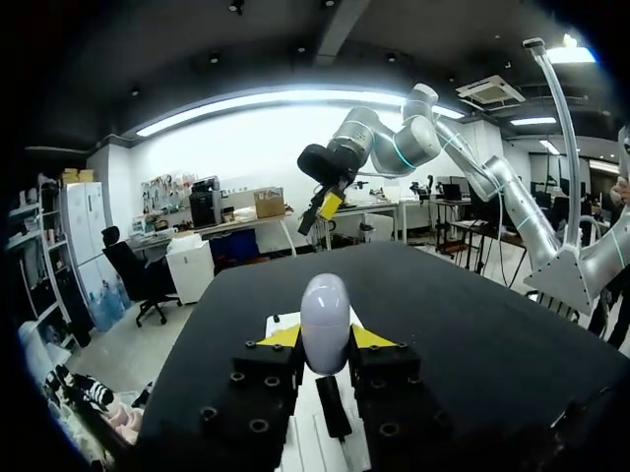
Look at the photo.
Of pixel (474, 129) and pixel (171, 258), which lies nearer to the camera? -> pixel (171, 258)
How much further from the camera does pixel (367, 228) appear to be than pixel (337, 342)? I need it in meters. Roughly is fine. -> 3.1
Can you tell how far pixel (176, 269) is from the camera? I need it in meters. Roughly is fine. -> 1.7
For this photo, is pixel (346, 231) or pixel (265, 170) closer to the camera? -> pixel (265, 170)
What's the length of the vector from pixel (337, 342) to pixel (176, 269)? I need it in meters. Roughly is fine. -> 2.3
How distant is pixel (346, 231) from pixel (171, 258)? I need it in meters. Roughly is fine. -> 2.5
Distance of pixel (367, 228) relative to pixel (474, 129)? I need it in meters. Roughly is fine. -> 3.6
